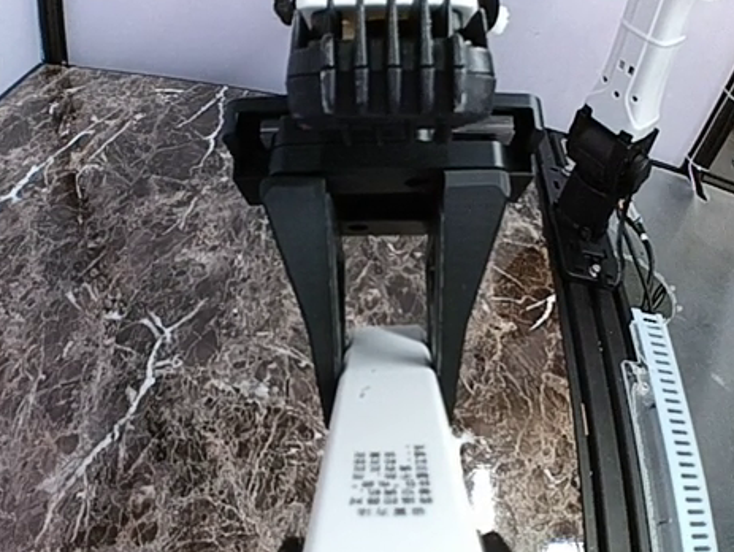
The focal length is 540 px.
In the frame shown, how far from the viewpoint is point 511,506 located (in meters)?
0.351

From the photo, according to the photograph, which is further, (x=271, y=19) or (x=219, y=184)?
(x=271, y=19)

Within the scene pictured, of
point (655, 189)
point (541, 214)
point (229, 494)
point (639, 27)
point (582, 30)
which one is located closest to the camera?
point (229, 494)

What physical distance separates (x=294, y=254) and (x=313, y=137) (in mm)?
35

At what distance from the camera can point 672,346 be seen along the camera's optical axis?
1.579 ft

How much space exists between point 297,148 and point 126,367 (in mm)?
290

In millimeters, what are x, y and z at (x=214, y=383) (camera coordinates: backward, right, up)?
(-381, -111, -78)

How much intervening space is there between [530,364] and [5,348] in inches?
16.90

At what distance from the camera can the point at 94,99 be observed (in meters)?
0.609

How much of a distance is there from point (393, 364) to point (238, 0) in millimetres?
661

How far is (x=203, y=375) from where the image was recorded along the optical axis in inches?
15.10

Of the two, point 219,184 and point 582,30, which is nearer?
point 219,184

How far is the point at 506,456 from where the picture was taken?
37.9cm

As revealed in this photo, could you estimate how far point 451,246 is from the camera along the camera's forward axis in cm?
15.5

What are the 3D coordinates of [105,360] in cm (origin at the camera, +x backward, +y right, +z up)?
(-37.5, -19.7, -6.4)

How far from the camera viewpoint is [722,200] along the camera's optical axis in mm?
718

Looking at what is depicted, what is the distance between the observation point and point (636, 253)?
0.568 metres

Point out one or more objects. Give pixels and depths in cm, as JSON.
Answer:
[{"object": "remote control", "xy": [395, 508], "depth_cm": 8.8}]
